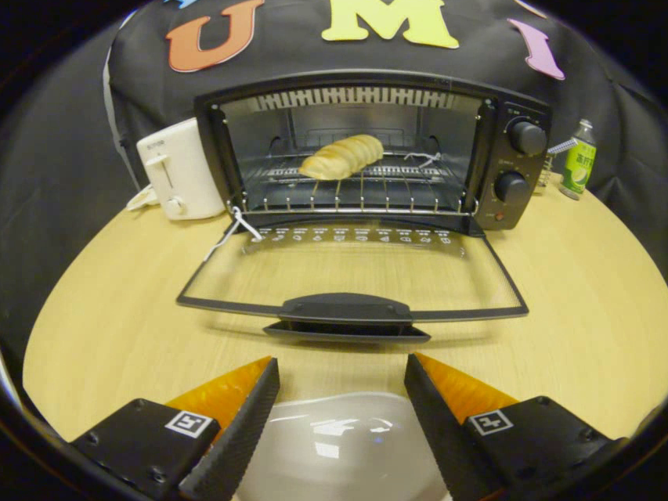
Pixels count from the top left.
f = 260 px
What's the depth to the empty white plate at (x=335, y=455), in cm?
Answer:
11 cm.
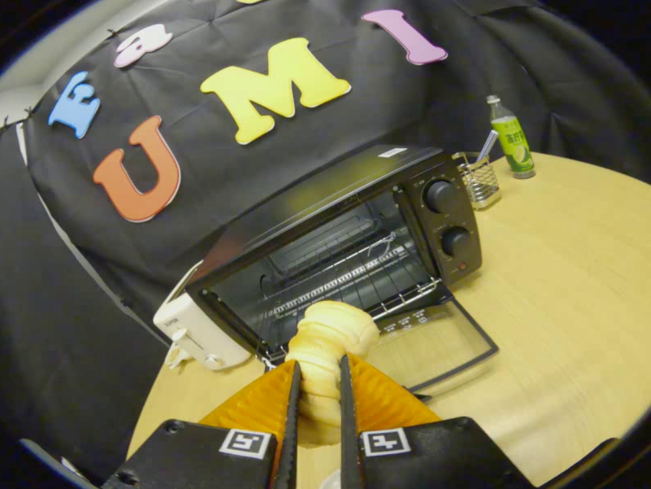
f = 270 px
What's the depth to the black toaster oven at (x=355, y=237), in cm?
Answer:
47 cm.
